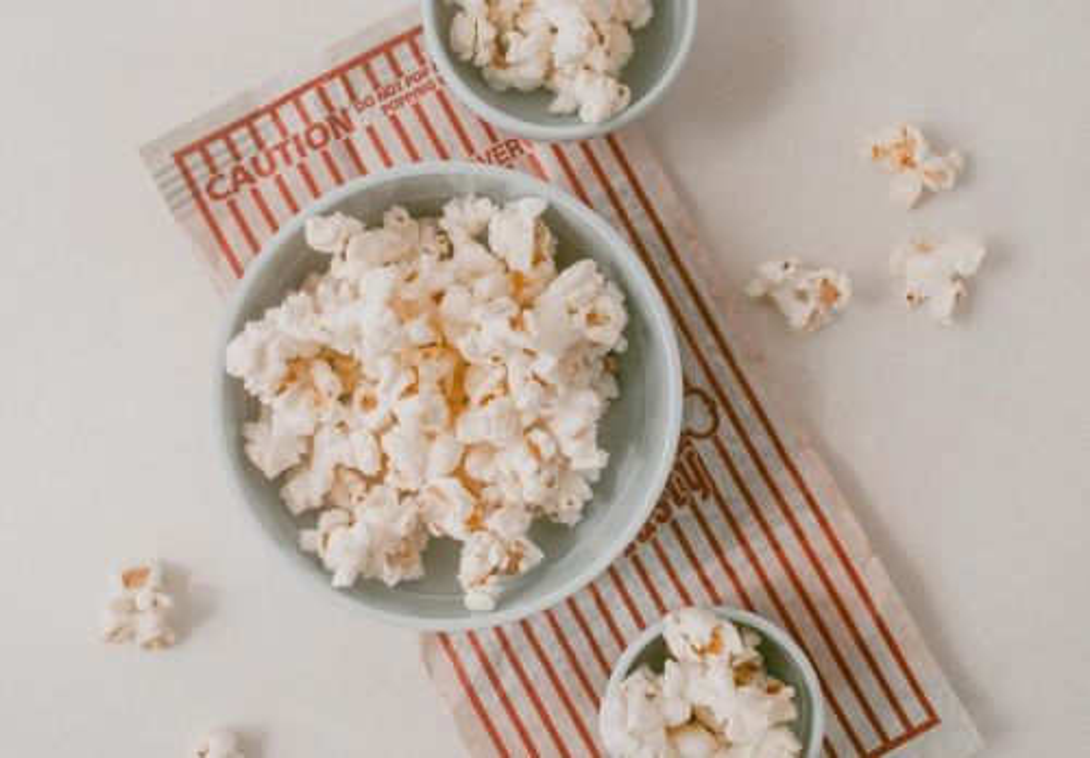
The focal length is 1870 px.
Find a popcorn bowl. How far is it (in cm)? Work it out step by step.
Location: (620, 425)
Edge pixels: (267, 242), (637, 530)
Span in the image = sqrt((637 - 267)^2 + (530 - 242)^2) = 469 px
Physical span ≈ 15.5 cm
Depth = focal length * physical span / span in the image = 1870 * 15.5 / 469 = 61.8 cm
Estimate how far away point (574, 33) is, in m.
0.623
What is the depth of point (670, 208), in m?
0.678
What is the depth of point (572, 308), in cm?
60.3
